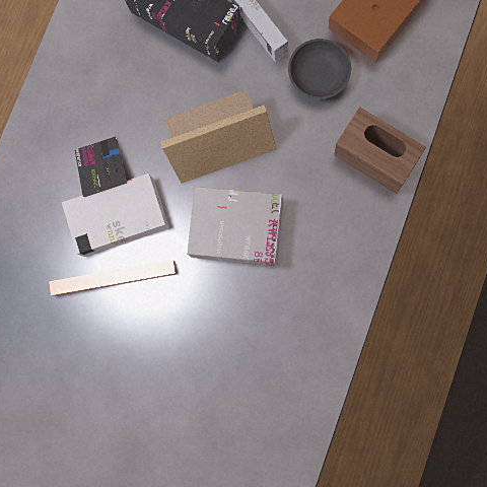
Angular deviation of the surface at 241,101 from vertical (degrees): 90°
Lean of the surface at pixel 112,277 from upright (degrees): 89°
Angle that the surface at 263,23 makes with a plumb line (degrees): 89°
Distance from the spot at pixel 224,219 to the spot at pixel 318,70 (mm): 241 mm
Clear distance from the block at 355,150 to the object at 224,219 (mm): 90 mm
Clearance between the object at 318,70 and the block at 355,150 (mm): 39 mm
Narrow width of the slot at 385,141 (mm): 23 mm
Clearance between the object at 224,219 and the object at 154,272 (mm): 21 mm
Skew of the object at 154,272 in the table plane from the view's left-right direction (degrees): 10°
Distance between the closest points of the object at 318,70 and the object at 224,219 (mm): 136 mm
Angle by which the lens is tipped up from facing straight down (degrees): 9°
